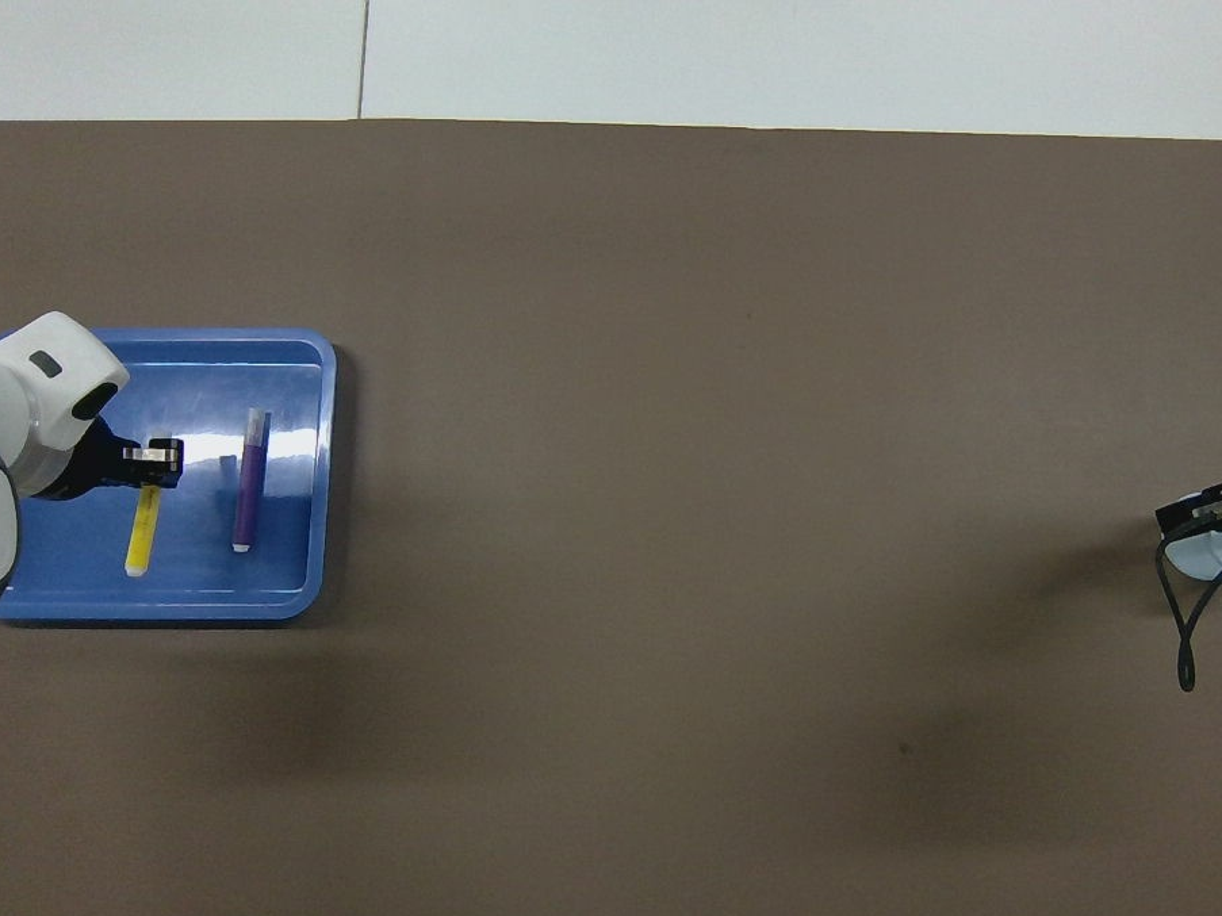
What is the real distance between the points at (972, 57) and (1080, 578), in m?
0.54
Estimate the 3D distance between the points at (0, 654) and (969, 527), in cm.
90.6
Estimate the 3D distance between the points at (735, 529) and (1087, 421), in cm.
35.6
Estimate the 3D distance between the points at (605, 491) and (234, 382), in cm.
37.1
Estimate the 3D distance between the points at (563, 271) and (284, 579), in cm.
39.1
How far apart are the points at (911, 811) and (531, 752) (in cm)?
35.1
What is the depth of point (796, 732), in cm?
85.2
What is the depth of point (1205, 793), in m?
0.85
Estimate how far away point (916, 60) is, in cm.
94.7
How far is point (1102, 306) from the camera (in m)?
0.92
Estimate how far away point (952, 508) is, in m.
0.89
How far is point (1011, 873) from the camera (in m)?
0.83
